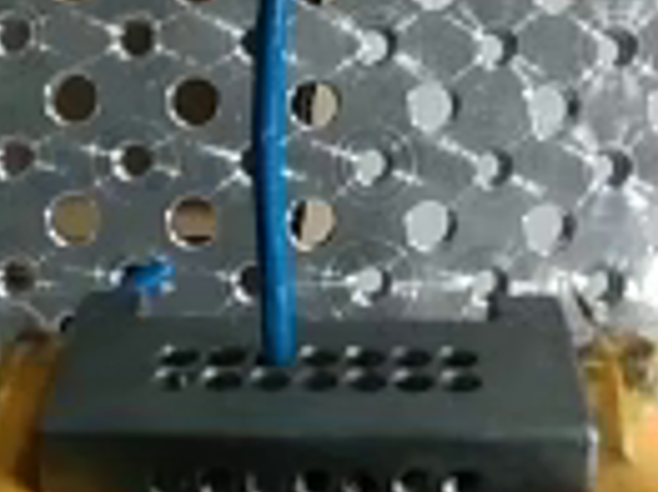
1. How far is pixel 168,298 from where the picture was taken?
25.6 cm
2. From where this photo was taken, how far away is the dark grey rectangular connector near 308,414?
11.7 cm
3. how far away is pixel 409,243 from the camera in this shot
25.7 cm
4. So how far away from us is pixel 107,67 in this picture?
25.1 cm
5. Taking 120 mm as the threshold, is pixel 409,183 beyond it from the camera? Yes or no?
Yes
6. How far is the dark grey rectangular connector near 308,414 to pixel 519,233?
14.7 cm
